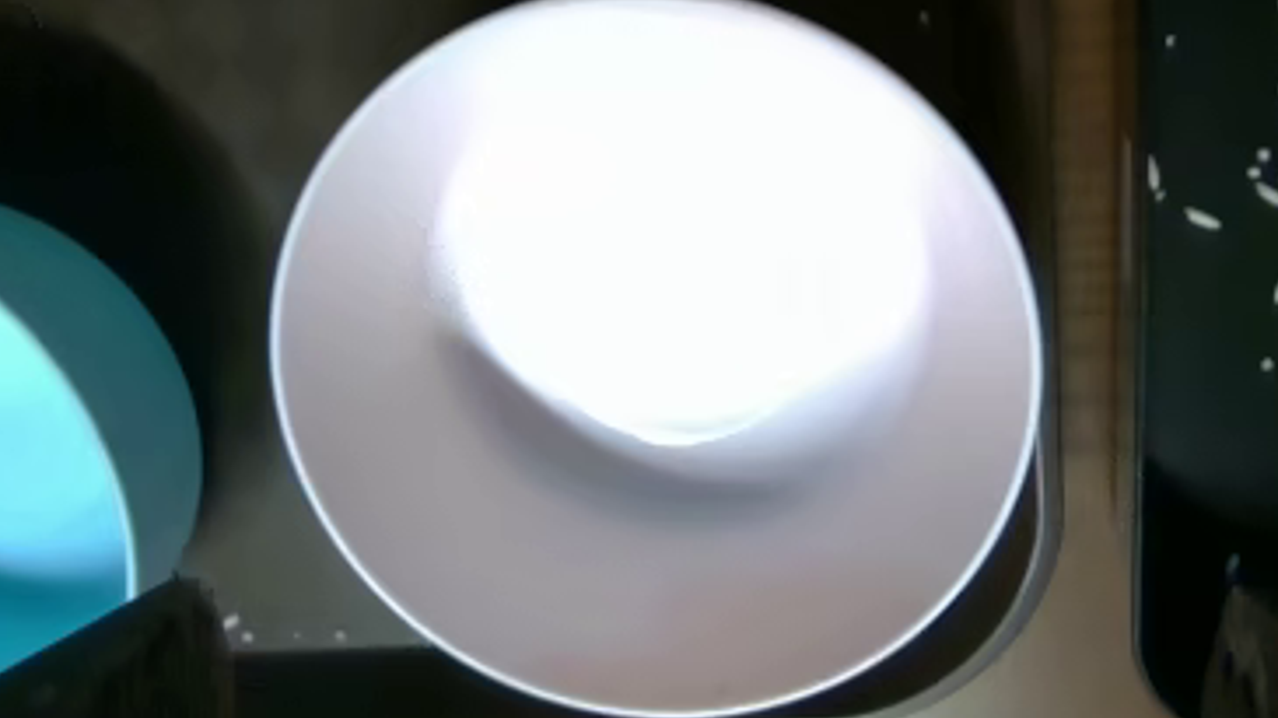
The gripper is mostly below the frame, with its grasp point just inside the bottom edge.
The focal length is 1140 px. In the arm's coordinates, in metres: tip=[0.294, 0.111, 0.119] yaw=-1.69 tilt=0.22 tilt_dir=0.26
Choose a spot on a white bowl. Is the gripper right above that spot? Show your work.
White bowl: pixel (656, 327)
Where the gripper would land: (760, 304)
Offset right in the image ≈ -0.020 m
Offset up in the image ≈ -0.005 m
Image right, in the arm's axes = (cos(yaw), sin(yaw)) = (cos(-1.69), sin(-1.69)) = (-0.119, -0.993)
Image up, in the arm's axes = (-sin(yaw), cos(yaw)) = (0.993, -0.119)
Move = offset right · image right + offset up · image up = -0.020 · (-0.119, -0.993) + (-0.005) · (0.993, -0.119) = (-0.003, 0.020) m
Goal = tip + move = (0.294, 0.111) + (-0.003, 0.020) = (0.291, 0.131) m
Distance to move = √((-0.003)² + 0.020²) = 0.02022 m
Lined up (within 0.02 m)? 0.02022 ≥ 0.02, so no
